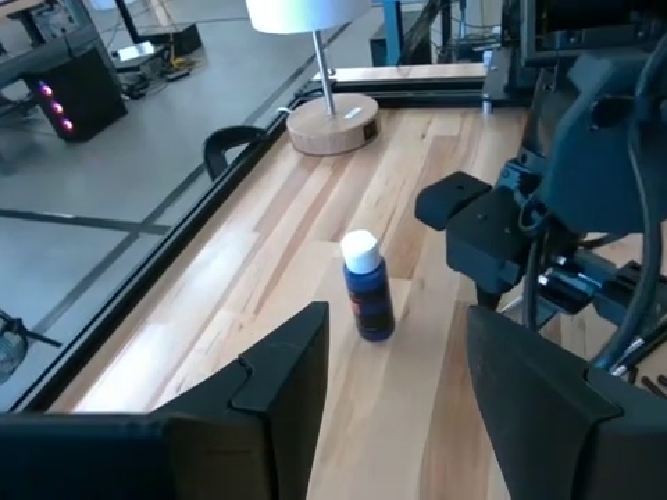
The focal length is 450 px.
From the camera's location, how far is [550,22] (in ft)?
0.741

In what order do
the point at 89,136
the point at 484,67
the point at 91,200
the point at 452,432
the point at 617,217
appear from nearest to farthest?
the point at 617,217, the point at 452,432, the point at 484,67, the point at 91,200, the point at 89,136

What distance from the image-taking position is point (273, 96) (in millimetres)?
3295

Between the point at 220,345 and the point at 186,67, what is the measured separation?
14.473 feet

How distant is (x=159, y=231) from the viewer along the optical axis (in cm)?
221.8

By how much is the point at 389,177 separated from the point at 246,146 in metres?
0.237

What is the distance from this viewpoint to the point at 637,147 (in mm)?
177

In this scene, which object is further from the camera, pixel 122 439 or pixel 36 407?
pixel 36 407

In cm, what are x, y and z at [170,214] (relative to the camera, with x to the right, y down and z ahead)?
(-82.3, -17.9, 232.5)

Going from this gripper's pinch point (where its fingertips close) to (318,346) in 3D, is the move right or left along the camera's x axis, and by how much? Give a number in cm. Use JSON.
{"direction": "left", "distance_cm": 1.9}

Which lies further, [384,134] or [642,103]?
[384,134]

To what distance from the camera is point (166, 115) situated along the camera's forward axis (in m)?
3.395

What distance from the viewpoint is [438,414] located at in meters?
0.320

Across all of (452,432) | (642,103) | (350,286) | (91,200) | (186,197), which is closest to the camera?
(642,103)

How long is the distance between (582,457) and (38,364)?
196.2 centimetres

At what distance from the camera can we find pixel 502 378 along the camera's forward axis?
0.082 metres

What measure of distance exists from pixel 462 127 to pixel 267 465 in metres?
0.641

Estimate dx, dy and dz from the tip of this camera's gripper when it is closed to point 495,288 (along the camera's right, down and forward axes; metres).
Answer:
(0.078, 0.002, 0.149)

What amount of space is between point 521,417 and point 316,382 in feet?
0.126

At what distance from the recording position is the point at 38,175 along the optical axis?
299.5cm

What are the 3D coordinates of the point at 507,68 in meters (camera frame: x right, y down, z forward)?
(0.277, -0.288, 0.699)

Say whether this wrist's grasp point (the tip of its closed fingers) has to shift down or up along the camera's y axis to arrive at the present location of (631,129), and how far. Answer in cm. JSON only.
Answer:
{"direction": "up", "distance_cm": 7.0}

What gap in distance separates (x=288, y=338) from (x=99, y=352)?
417 mm

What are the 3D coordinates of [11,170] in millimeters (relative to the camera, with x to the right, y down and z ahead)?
(-2173, -541, 3145)

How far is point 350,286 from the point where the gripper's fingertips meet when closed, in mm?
235

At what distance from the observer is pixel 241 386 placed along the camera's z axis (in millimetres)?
67

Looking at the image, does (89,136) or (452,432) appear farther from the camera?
(89,136)
